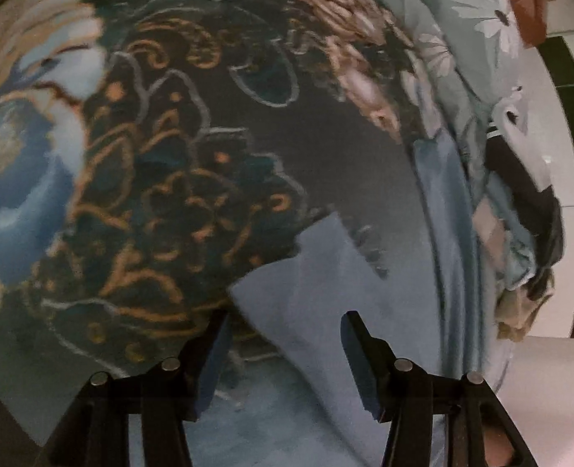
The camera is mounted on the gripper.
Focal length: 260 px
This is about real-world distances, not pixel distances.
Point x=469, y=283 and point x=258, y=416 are 42.8 cm apart.
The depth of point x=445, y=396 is 5.8 cm.
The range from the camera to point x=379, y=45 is 25.6 cm.
